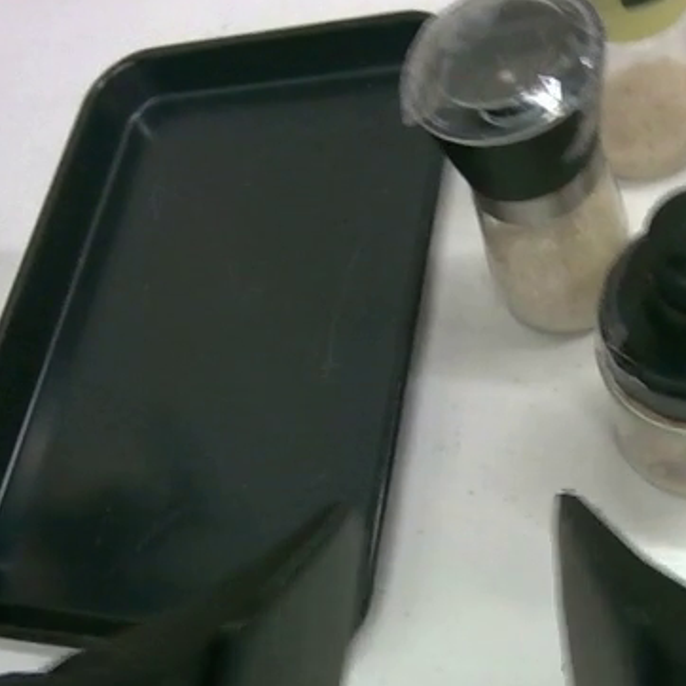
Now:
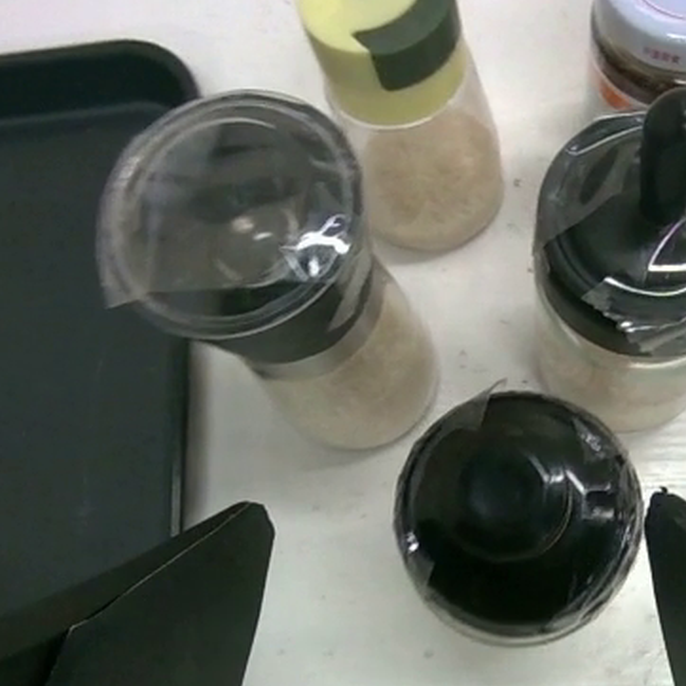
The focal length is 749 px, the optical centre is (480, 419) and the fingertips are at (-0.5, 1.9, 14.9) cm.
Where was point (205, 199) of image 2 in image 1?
[484, 49]
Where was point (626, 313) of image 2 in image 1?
out of view
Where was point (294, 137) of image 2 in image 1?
[557, 7]
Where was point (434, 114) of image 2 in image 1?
[660, 41]
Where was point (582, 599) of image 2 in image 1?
out of view
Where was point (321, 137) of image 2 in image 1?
[577, 8]
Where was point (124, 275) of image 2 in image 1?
[419, 102]
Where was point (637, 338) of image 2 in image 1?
out of view
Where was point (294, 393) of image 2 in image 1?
[514, 254]
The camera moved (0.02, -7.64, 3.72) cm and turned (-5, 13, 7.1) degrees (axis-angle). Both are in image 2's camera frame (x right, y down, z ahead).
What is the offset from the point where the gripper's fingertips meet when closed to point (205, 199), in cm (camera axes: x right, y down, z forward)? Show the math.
Same point in image 1: (484, 49)
Lens distortion: small
Corrected for the turn = (484, 49) rotated by (5, -13, -7.1) degrees = (253, -37)
Parallax in y = -37 - 199 = -236 px
Pixels from centre = -37 - 419 = -456 px
Depth = (focal length * move down - pixels from centre * move ahead) / parallax = (749 * (-7.64) - (-456) * 3.72) / (-236) = (-5722.36 - (-1696.32)) / (-236) = -4026.04 / (-236) = 17.1 cm
Right of the camera = (x - centre x) * depth / focal length = (205 - 480) * 17.1 / 749 = -6.3 cm
Down from the camera = (y - centre y) * depth / focal length = (199 - 419) * 17.1 / 749 = -5.0 cm
From the fingertips = (right, down, depth) - fingertips = (-6.3, -5.0, 17.1) - (-0.5, 1.9, 14.9) = (-5.8, -6.9, 2.2) cm
Between the fingers? no
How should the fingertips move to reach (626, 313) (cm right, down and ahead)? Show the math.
Same point in image 1: out of view, so can't triangulate
Estimated depth ≈ 17.9 cm
Right of the camera = (x - centre x) * depth / focal length = (626 - 480) * 17.9 / 749 = 3.5 cm
Down from the camera = (y - centre y) * depth / focal length = (313 - 419) * 17.9 / 749 = -2.5 cm
From the fingertips = (right, down, depth) - fingertips = (3.5, -2.5, 17.9) - (-0.5, 1.9, 14.9) = (4.0, -4.4, 3.0) cm
Between the fingers? no
